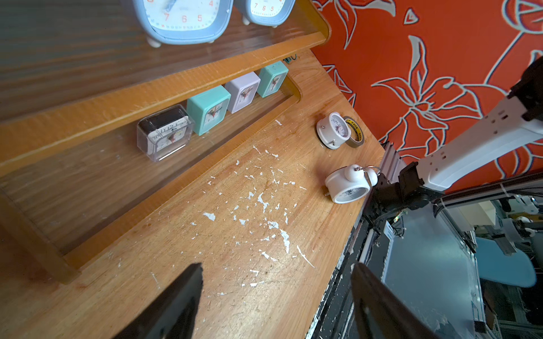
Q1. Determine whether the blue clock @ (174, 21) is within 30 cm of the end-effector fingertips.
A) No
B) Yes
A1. B

